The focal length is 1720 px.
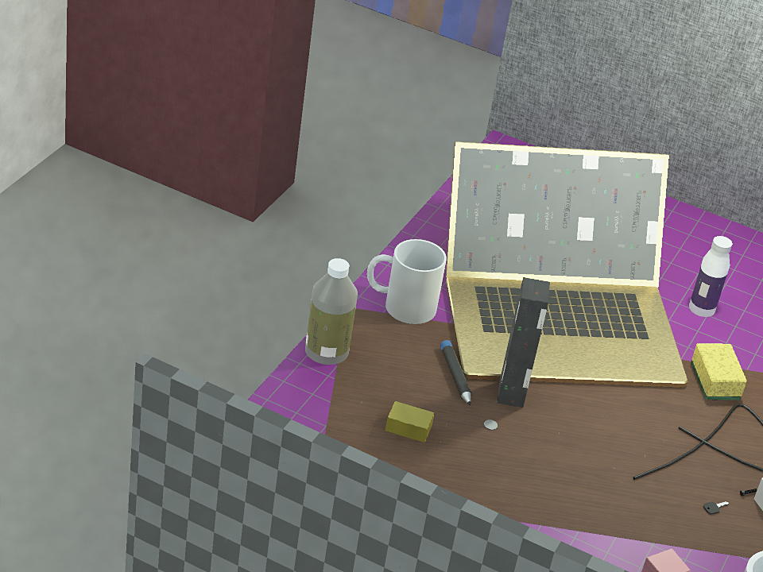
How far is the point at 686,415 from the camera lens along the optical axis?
2.571 metres

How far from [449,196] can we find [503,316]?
33.4 centimetres

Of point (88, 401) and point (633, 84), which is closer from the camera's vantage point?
point (633, 84)

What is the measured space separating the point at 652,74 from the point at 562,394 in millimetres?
649

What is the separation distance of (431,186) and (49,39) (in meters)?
0.944

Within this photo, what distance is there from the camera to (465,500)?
198.1 centimetres

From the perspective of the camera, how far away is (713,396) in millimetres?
2604

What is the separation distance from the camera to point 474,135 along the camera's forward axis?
4253 mm

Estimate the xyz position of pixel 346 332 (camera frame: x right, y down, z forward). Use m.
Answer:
(-0.051, 0.068, 2.533)

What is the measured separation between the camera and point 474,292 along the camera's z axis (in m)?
2.720

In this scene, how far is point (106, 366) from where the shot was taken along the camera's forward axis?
134.82 inches

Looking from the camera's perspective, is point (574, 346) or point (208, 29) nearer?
point (574, 346)

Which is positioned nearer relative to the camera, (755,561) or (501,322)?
(755,561)

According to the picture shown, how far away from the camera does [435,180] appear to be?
160.55 inches

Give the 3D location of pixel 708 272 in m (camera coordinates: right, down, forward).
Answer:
(0.516, -0.022, 2.715)

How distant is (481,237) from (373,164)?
1382mm

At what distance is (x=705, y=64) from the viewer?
9.370ft
